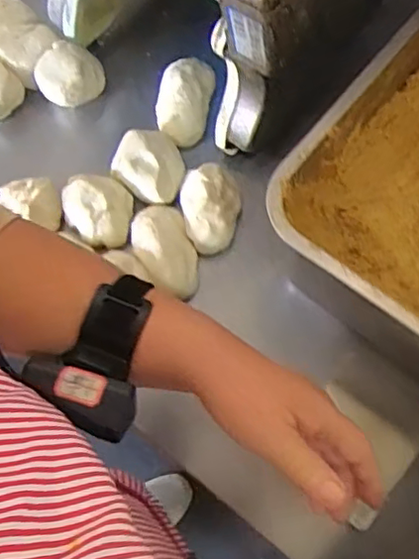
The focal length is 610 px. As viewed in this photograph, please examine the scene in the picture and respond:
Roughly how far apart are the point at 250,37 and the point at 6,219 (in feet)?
0.765

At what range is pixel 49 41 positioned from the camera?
67.2cm

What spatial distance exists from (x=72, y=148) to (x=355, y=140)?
32.0 centimetres

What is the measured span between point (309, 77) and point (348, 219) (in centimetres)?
23.5

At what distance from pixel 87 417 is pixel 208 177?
333 millimetres

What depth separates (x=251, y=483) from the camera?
2.557 ft

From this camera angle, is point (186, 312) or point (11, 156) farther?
point (11, 156)

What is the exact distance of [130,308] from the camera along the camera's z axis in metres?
0.378

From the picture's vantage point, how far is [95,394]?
1.205 feet

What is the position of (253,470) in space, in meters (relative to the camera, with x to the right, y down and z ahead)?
(0.057, 0.246, 0.780)

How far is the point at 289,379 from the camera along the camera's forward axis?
366 millimetres

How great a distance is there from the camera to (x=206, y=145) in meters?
0.680

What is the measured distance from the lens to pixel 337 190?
567 millimetres

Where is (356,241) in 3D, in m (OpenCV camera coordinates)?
(0.137, -0.036, 0.563)

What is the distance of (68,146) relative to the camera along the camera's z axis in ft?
2.303

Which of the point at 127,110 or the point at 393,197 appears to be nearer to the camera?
the point at 393,197

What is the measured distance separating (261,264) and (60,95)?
0.284 meters

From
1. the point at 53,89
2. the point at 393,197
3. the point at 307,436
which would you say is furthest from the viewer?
the point at 53,89

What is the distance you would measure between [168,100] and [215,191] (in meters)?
0.129

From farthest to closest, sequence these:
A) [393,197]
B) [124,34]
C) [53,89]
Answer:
1. [124,34]
2. [53,89]
3. [393,197]

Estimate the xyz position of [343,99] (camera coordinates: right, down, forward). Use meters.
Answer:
(0.112, -0.150, 0.506)

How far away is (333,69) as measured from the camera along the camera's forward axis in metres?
0.738
